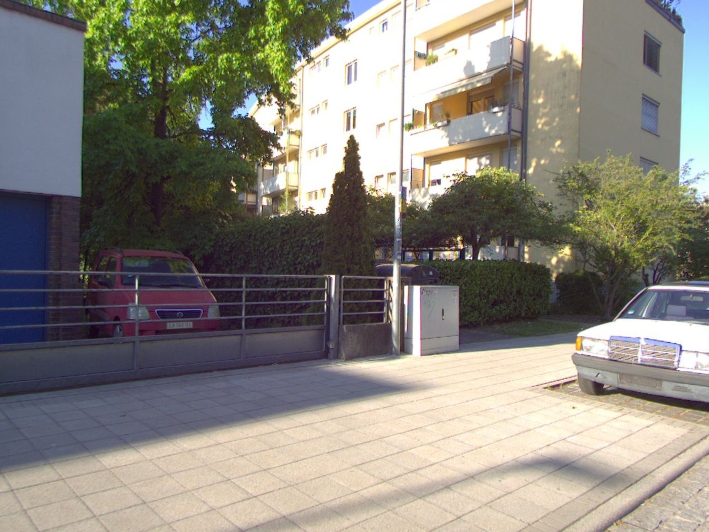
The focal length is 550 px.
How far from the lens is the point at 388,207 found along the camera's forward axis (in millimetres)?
17508

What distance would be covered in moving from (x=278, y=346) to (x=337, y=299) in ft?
3.89

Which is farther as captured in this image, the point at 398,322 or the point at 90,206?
the point at 90,206

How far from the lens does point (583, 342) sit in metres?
6.95

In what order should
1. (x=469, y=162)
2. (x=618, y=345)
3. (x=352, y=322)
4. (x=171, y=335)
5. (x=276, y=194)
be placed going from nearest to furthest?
(x=171, y=335) → (x=618, y=345) → (x=352, y=322) → (x=469, y=162) → (x=276, y=194)

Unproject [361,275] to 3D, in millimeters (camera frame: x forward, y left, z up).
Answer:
(8653, -95, -138)

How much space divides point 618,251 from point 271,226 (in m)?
11.7

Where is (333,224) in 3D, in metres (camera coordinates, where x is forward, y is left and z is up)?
(9.23, 0.37, 0.66)

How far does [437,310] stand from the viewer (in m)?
9.24

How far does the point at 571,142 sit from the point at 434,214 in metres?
11.1

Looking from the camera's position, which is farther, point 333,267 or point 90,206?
point 90,206

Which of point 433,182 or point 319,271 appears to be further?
point 433,182

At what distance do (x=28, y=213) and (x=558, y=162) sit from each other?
19.8 meters

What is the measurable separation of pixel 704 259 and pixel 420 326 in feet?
84.1

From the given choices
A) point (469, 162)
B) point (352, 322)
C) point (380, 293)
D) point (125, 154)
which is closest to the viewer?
point (352, 322)

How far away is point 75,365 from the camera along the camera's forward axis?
5.70m

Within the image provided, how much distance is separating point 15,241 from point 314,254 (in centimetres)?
509

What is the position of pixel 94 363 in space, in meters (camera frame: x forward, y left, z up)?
(5.83, 2.90, -1.05)

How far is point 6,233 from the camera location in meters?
7.73

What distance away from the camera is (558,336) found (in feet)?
39.5

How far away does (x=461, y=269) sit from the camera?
13.5 metres

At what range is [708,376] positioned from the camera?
19.4ft

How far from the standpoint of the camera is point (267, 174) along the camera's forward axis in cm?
4281
